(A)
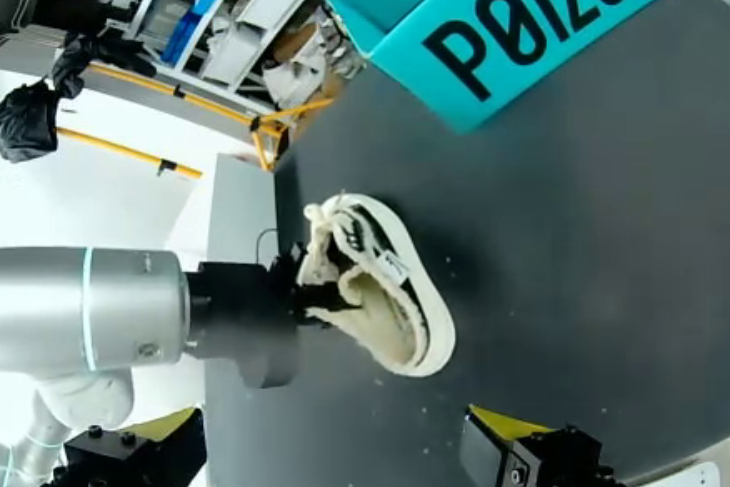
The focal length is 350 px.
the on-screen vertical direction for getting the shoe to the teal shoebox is up
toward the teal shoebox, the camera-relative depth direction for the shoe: closer
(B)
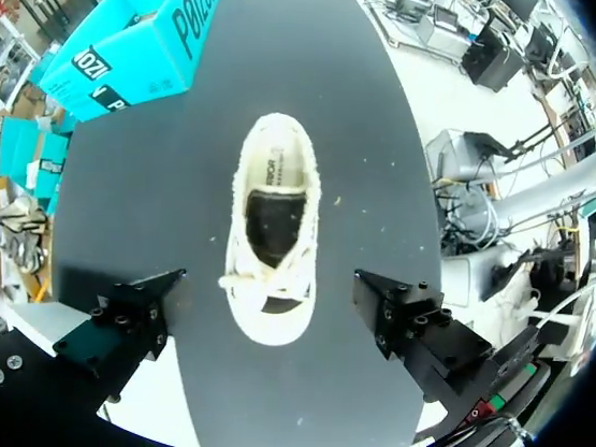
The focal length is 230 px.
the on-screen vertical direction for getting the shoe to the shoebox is up
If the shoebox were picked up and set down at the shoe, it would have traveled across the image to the right.
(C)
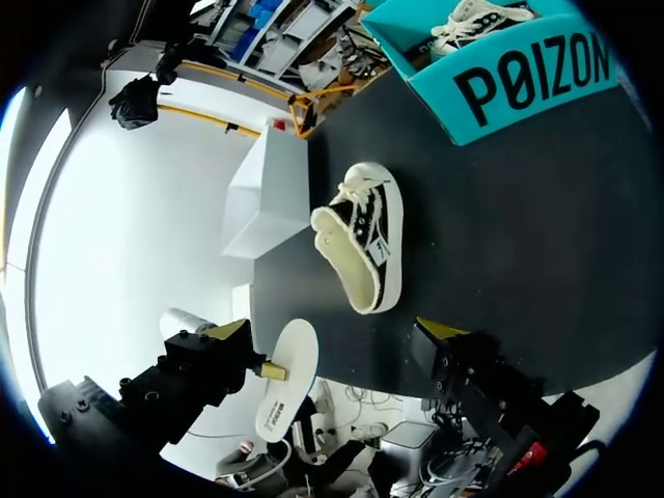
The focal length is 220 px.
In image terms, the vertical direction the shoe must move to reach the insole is down.
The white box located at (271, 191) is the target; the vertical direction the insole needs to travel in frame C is up.
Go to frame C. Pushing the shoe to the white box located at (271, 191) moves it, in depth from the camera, farther
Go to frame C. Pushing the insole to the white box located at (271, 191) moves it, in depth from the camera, farther
